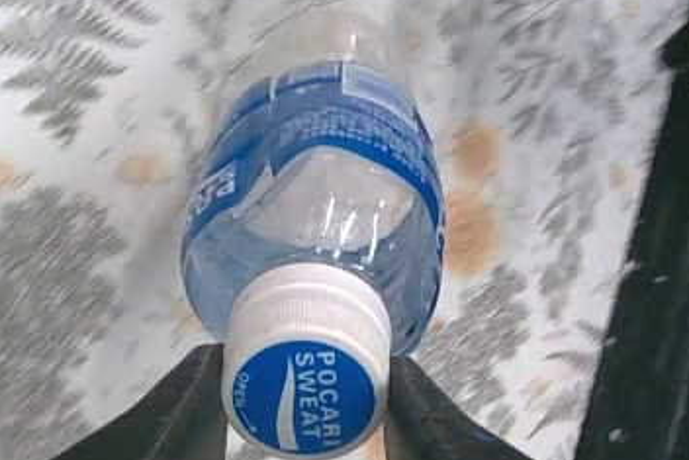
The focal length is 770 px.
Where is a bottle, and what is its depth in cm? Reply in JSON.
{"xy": [316, 216], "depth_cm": 15.4}
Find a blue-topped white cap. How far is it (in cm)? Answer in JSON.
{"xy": [308, 343], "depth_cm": 12.9}
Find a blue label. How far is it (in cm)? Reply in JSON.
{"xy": [302, 396], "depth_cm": 13.3}
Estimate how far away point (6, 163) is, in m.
0.293
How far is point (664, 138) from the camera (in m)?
0.448
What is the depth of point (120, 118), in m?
0.311
